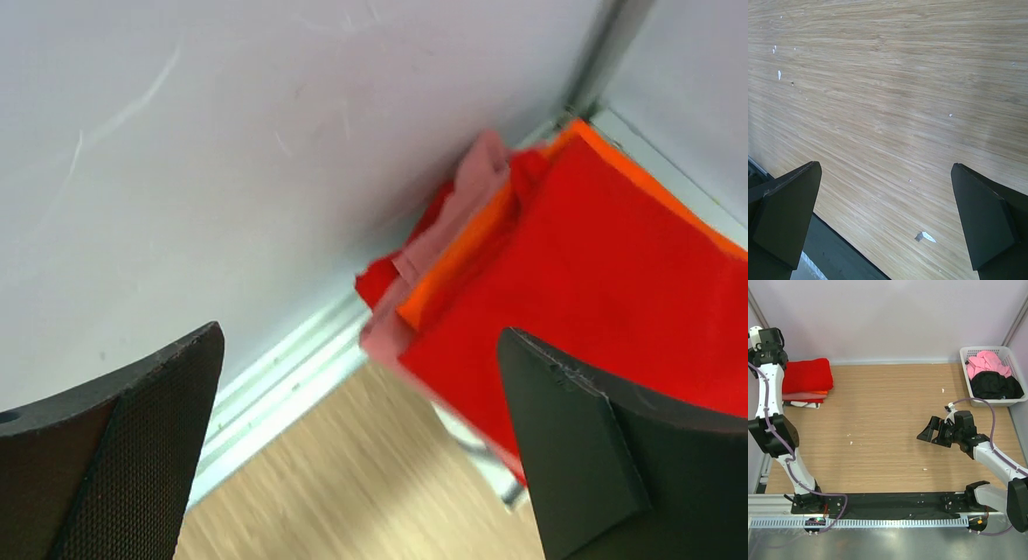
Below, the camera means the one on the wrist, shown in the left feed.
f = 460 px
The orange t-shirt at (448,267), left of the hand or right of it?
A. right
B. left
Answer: A
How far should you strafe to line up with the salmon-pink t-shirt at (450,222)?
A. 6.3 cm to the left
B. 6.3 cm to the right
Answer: B
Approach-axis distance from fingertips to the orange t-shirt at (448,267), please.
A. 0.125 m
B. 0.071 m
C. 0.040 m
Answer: A
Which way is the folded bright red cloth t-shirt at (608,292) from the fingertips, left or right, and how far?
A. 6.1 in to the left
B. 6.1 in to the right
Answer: B
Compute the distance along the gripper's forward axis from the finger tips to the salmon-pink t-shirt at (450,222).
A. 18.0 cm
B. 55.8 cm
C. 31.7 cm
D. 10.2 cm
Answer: A
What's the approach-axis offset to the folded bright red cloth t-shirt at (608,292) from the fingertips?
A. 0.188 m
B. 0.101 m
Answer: B
